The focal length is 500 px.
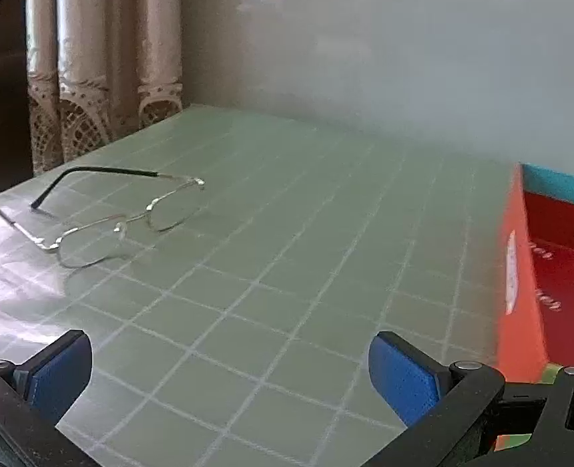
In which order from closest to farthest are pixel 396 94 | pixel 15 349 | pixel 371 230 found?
pixel 15 349
pixel 371 230
pixel 396 94

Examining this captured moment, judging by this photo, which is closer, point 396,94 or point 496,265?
point 496,265

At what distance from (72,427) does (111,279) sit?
11.0 centimetres

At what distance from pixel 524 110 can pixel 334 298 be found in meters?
0.39

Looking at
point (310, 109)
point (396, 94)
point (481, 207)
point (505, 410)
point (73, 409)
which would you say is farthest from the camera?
point (310, 109)

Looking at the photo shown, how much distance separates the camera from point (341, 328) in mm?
254

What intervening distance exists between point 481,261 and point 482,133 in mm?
274

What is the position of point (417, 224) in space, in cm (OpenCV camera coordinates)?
(9.9, -0.6, 36.9)

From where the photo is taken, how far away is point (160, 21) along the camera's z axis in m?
0.58

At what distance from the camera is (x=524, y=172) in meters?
0.34

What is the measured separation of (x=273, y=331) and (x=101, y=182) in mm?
220

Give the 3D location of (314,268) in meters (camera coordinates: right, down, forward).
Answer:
(0.016, 0.021, 0.302)

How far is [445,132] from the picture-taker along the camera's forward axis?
56.6 centimetres

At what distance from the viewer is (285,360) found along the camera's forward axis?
22.8cm

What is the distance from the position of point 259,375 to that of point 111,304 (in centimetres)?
9.0

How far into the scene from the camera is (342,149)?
510 millimetres

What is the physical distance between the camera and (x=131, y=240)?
31.2cm

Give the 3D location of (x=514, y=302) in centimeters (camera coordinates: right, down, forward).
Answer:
(11.1, 3.3, 22.3)

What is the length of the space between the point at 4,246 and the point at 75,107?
34.5 cm

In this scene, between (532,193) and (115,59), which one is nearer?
(532,193)

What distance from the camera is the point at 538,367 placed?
15.4 cm

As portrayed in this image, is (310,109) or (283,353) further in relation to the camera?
(310,109)

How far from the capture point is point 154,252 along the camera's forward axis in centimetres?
30.1
